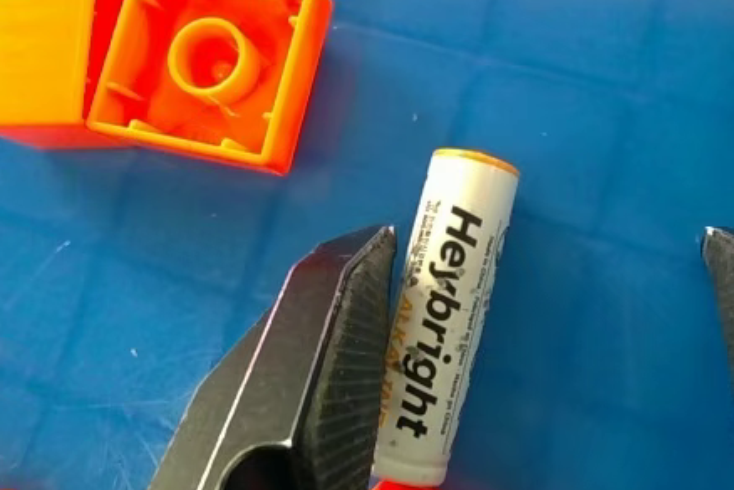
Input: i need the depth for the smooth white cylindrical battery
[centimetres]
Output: Maybe 9.9 cm.
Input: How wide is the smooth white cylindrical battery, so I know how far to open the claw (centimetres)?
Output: Something like 1.3 cm.
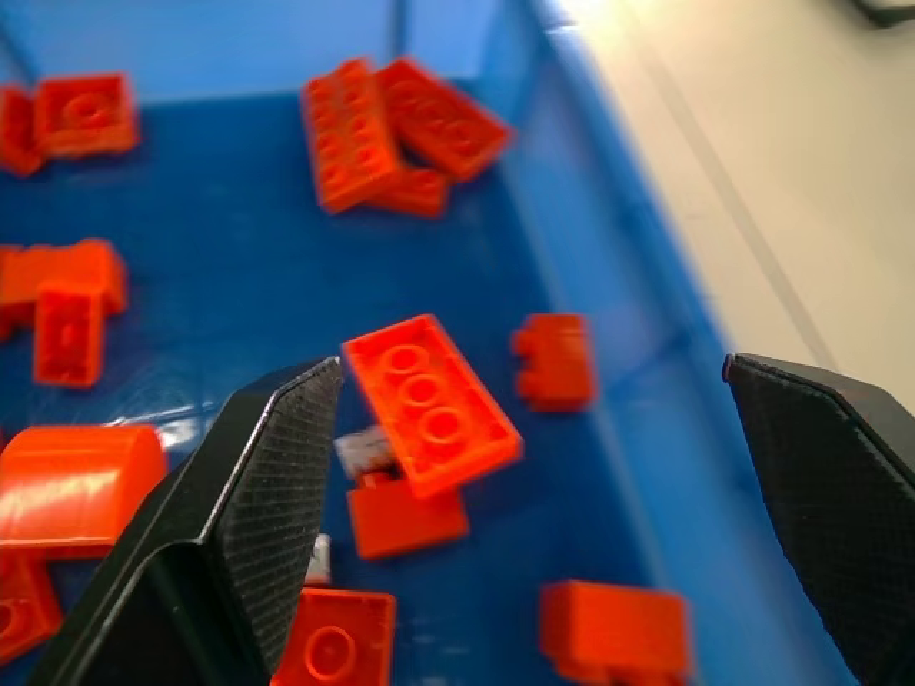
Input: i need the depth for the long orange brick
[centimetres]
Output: Maybe 15.5 cm.
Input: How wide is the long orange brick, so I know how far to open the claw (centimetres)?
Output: Something like 3.0 cm.
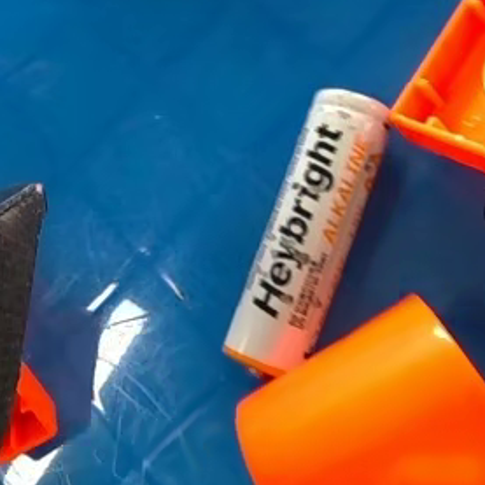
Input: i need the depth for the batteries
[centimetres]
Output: Maybe 12.2 cm.
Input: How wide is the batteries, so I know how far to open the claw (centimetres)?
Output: Something like 1.4 cm.
